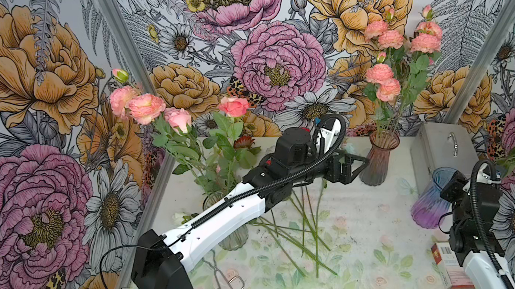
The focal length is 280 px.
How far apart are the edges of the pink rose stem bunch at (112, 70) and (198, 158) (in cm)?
26.1
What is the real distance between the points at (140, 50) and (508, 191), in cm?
129.2
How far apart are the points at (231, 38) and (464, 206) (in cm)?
83.7
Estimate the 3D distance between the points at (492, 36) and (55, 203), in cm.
132.5
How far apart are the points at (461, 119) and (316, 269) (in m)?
0.827
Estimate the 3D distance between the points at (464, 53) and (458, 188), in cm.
55.2
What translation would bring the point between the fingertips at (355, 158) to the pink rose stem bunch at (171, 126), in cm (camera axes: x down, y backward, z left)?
-7.5, 3.6, 44.3
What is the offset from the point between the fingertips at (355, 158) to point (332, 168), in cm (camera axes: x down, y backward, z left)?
2.4, 8.2, 6.8
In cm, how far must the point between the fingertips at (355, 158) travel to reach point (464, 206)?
25.9
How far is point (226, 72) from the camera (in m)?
1.033
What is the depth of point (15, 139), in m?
0.568
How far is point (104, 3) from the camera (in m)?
0.818
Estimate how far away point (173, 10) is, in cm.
87.0
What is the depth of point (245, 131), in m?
1.261
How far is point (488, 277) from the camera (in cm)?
50.9
